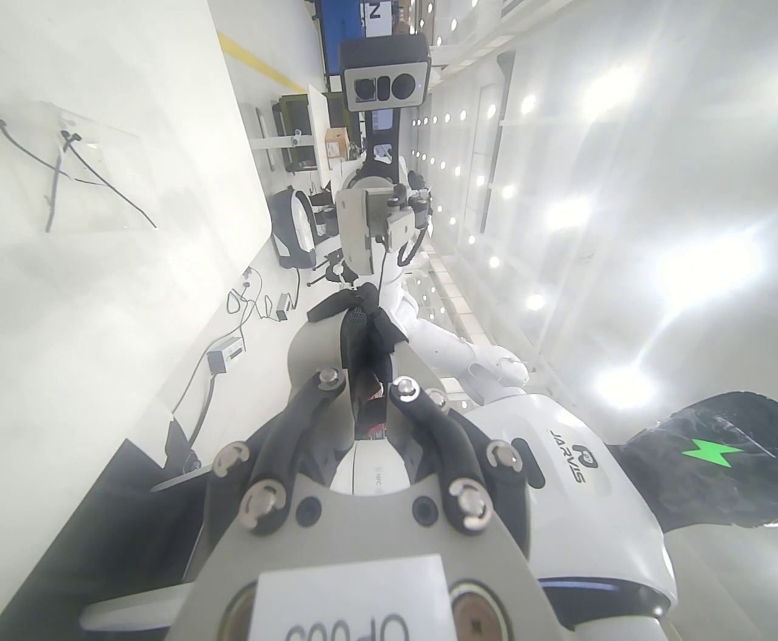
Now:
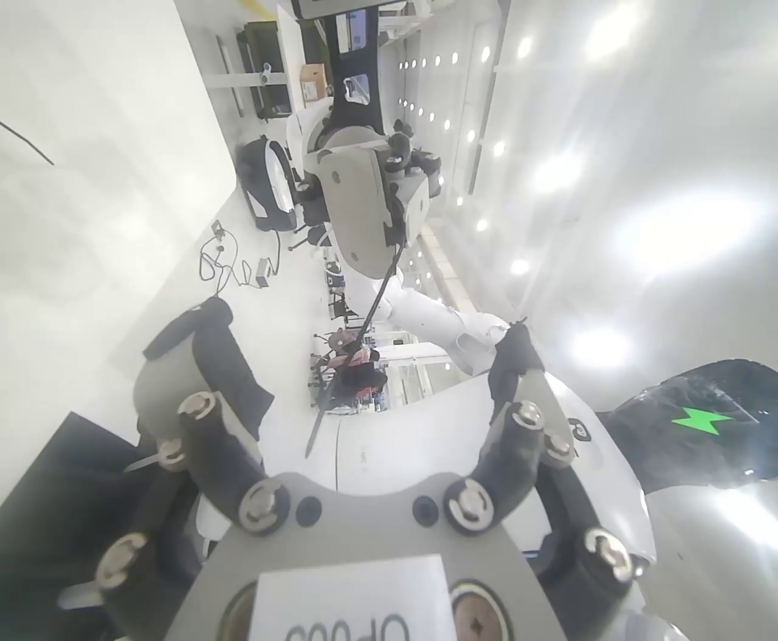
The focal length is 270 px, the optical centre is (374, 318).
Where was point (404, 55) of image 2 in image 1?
[417, 114]
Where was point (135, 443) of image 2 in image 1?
[162, 465]
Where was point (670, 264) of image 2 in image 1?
[693, 300]
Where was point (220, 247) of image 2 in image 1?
[246, 284]
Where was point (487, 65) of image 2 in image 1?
[494, 120]
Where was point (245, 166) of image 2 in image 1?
[274, 212]
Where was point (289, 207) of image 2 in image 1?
[310, 247]
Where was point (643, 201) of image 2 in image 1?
[657, 239]
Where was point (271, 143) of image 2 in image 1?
[297, 192]
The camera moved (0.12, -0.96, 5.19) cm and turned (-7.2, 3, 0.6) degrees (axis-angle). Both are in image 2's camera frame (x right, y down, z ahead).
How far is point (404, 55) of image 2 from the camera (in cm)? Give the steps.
In image 1: (417, 114)
Lens distortion: small
With the camera's turn undone = (417, 114) rotated by (7.2, -3, -0.6) degrees = (404, 56)
Parallax in y = 56 - 55 = 1 px, too small to triangulate
Depth ≈ 564.5 cm
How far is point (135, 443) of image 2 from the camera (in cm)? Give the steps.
In image 1: (162, 465)
Lens distortion: small
With the camera's turn undone = (162, 465) rotated by (7.2, -3, -0.6) degrees = (153, 431)
Parallax in x = 153 - 135 = 18 px
Pixels from centre = 153 - 374 = -221 px
Depth = (focal length × move right - pixels from centre × move ahead) / parallax = (270 × 0.12 - (-221) × 5.19) / 18 = (32.4 - (-1146.99)) / 18 = 1179.39 / 18 = 65.5 cm
